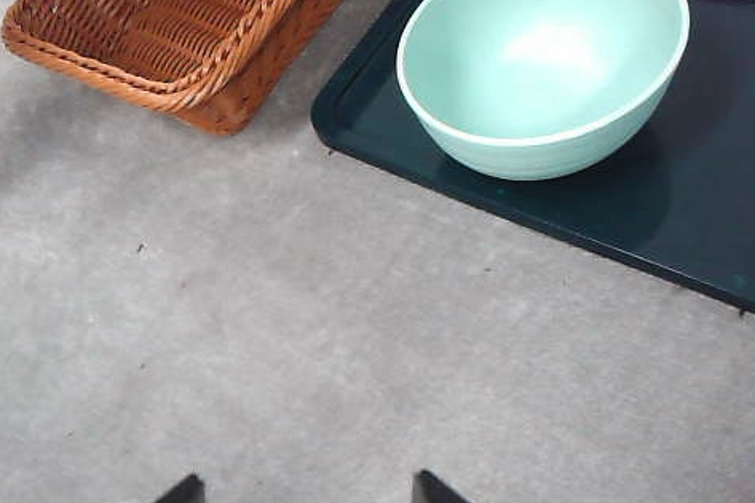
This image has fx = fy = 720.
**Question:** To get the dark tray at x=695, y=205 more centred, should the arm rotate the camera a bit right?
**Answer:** Yes

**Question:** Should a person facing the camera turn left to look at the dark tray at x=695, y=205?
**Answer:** Yes

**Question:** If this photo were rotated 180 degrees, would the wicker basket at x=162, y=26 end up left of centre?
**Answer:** No

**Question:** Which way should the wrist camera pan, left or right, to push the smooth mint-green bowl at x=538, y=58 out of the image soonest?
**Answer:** Left

